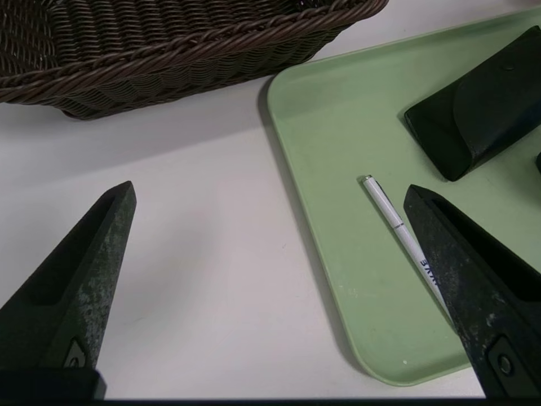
Find the distance between the dark basket located at column 134, row 51 and the spot at pixel column 524, row 325. Use centimetres.
Roughly 23.2 cm in a straight line.
The spot at pixel column 79, row 31 further away than the dark basket located at column 134, row 51? True or false?
true
Given 56 cm, is the spot at pixel column 266, row 67 nearer the camera than that? True or false?
true
The spot at pixel column 182, row 370 and the spot at pixel column 326, row 64: which one is nearer to the camera?
The spot at pixel column 182, row 370 is nearer.
How far into the scene is the spot at pixel column 309, row 370, counting from the camera? Use centimetres.
It's 26.4 cm away.
Which is farther from the spot the photo was taken from, the spot at pixel column 524, row 325 or the spot at pixel column 212, row 121?
It's the spot at pixel column 212, row 121.
